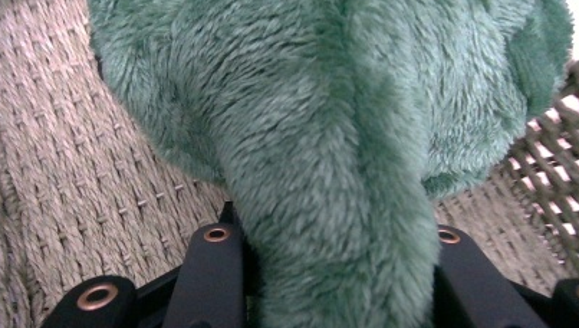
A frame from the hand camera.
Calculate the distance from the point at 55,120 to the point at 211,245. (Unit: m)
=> Roughly 0.168 meters in a straight line.
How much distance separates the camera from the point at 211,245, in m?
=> Approximately 0.074 meters.
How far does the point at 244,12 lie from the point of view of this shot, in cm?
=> 7.0 centimeters or so.
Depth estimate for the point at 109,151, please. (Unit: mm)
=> It's 178 millimeters away.
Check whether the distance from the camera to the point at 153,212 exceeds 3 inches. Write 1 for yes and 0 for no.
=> 1
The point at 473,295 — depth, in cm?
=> The point at 473,295 sits about 5.8 centimeters away.
